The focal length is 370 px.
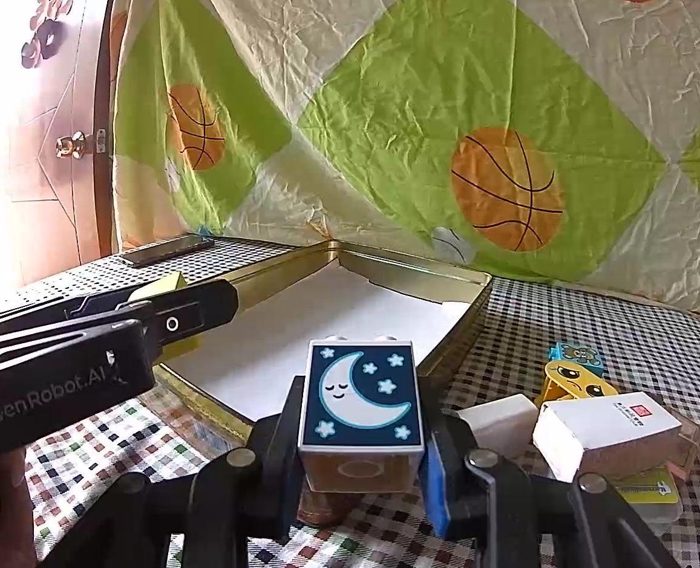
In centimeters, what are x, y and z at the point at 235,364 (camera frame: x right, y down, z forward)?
(-8.3, 5.8, 25.7)

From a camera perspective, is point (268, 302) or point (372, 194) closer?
point (268, 302)

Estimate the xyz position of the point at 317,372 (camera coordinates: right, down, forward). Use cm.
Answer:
(-0.9, 2.5, 10.2)

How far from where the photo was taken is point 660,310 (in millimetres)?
388

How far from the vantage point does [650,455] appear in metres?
0.125

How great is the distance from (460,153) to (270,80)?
12.16 inches

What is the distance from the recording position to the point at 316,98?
19.17 inches

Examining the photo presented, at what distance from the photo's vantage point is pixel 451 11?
38.2cm

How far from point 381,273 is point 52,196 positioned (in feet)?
3.014

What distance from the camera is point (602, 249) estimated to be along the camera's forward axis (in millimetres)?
408

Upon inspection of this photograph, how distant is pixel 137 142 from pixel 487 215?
66.0cm

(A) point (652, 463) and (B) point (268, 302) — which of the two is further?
(B) point (268, 302)

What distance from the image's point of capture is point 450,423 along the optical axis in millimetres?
91

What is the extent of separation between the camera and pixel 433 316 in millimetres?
357

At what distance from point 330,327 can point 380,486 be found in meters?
0.234

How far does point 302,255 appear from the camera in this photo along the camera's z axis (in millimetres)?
401
